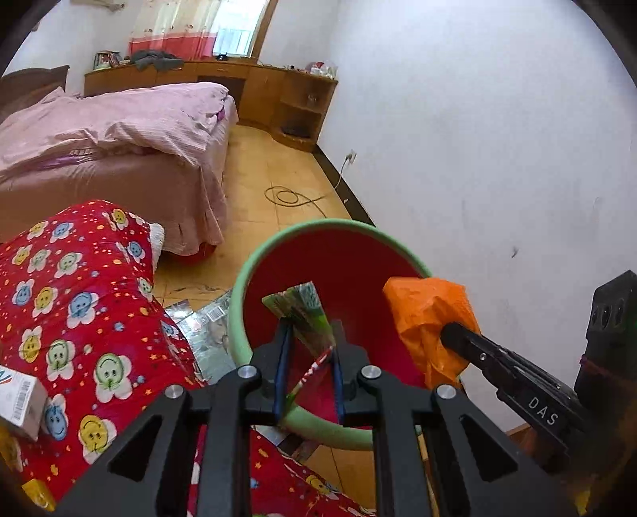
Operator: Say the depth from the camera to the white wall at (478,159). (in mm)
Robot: I'd estimate 685 millimeters.
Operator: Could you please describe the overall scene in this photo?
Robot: This is a bedroom with a bed in pink bedding, a long wooden desk by a curtained window and a pale, bare wall on the right. In the foreground, black gripper jaws hold a crinkled wrapper over a round bin, and a brightly patterned cloth lies to the left.
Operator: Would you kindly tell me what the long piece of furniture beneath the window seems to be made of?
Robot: It seems to be made of wood.
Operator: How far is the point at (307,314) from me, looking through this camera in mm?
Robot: About 103 millimeters.
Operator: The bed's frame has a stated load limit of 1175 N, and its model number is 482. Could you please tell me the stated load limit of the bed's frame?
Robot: 1175 N
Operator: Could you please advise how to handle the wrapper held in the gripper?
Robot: Keep it over the bin, then release it.
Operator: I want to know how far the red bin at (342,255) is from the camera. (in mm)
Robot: The camera is 310 millimeters from the red bin at (342,255).
